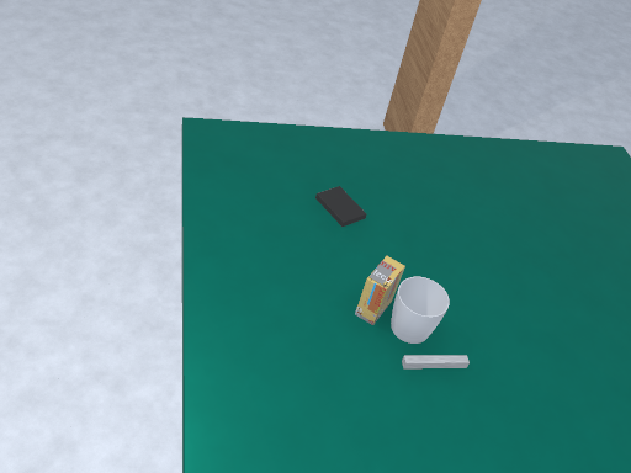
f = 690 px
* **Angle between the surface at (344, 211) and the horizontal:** 1°
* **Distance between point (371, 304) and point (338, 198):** 0.270 meters
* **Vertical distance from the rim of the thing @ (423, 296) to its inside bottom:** 0.073 meters
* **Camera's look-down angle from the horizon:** 43°
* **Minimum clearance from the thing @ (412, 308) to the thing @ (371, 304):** 0.009 meters
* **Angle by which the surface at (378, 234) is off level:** 0°
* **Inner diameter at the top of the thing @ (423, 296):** 0.075 meters
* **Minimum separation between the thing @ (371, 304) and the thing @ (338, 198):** 0.149 meters
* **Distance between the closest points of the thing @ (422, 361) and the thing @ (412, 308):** 0.029 meters
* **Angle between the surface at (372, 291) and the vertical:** 1°
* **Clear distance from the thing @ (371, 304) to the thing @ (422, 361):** 0.073 meters
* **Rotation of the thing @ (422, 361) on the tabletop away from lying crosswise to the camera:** 7°
